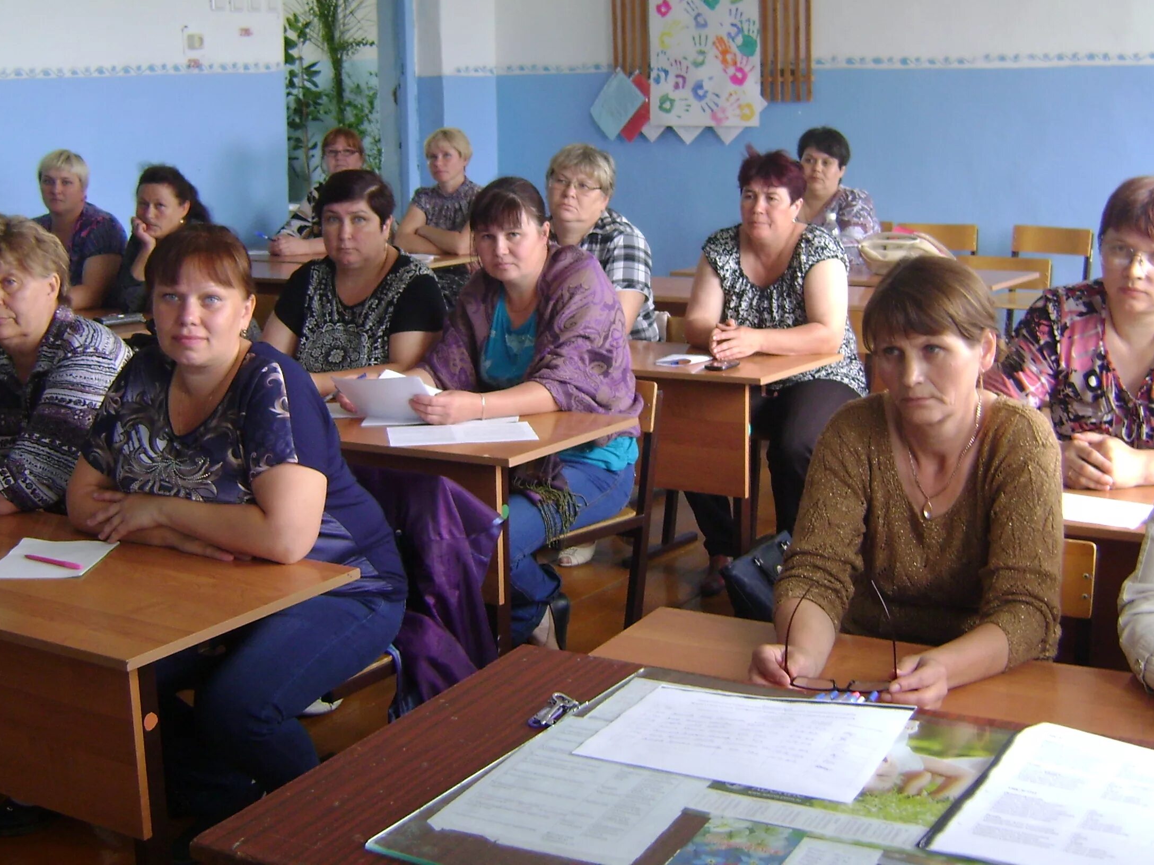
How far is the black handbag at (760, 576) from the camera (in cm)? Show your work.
Endpoints: (780, 531), (759, 621)
True size ≈ 14.4 cm
Apparent size = √((780 - 759)² + (621 - 531)²) = 92 px
Focal length ≈ 1370 px
Depth = focal length · true size / apparent size = 1370 · 14.4 / 92 = 214.4 cm
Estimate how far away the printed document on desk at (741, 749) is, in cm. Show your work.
Endpoints: (602, 728), (887, 756)
True size ≈ 28.8 cm
Apparent size = √((887 - 602)² + (756 - 728)²) = 286 px
Depth = focal length · true size / apparent size = 1370 · 28.8 / 286 = 138.0 cm
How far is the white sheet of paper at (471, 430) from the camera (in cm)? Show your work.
Endpoints: (387, 435), (532, 428)
True size ≈ 32.6 cm
Apparent size = √((532 - 387)² + (435 - 428)²) = 145 px
Depth = focal length · true size / apparent size = 1370 · 32.6 / 145 = 308.0 cm
